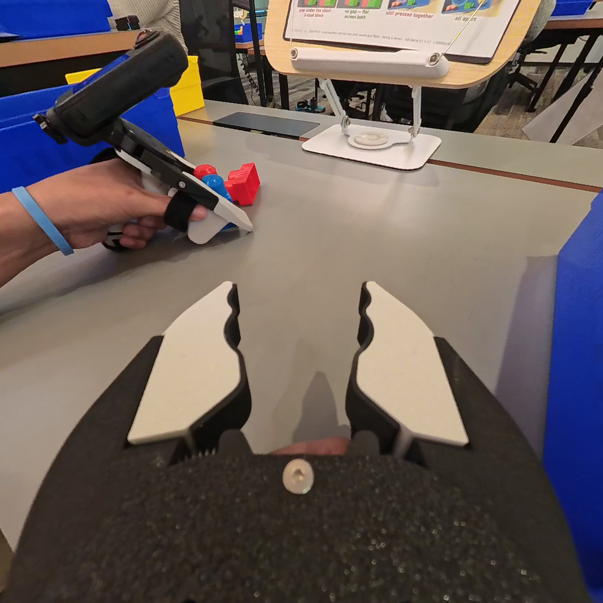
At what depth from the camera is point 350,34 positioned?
13.08 inches

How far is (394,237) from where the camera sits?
0.961 feet

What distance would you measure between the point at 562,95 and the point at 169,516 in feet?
8.427

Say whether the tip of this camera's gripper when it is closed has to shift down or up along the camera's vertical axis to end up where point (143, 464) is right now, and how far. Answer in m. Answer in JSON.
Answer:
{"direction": "down", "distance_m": 0.044}

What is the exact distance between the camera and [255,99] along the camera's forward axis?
3.104 metres

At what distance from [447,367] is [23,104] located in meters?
0.700

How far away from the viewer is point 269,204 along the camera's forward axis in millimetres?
353

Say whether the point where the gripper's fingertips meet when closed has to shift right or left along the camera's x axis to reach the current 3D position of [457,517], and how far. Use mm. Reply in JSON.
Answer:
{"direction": "right", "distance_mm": 28}

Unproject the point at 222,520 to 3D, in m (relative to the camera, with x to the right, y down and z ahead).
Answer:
(-0.014, 0.038, 0.043)

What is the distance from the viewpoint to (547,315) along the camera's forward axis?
8.41 inches

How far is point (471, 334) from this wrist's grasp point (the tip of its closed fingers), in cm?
15.6

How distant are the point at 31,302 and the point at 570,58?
627.8 centimetres

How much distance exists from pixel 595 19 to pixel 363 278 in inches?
85.98

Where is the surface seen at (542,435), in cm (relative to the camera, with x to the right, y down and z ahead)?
(14.9, 8.2, 15.6)

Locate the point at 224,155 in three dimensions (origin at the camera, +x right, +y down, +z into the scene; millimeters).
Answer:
(-147, -277, 479)

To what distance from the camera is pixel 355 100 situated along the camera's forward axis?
7.996 feet

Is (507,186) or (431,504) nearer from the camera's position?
(431,504)

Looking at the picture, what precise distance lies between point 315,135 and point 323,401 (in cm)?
54.2

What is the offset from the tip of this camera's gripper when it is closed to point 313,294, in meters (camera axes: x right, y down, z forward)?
(0.012, 0.002, 0.097)

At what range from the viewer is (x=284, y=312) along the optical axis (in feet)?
0.748

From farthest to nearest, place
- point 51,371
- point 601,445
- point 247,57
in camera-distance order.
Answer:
point 247,57
point 51,371
point 601,445

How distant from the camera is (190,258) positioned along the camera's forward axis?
28.5cm

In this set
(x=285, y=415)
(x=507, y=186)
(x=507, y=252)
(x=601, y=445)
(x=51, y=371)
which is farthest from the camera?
(x=507, y=186)

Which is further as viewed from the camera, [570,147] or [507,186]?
[570,147]

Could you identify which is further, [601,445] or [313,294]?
[313,294]

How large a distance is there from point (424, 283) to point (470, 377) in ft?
0.615

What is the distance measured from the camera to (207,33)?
47.02 inches
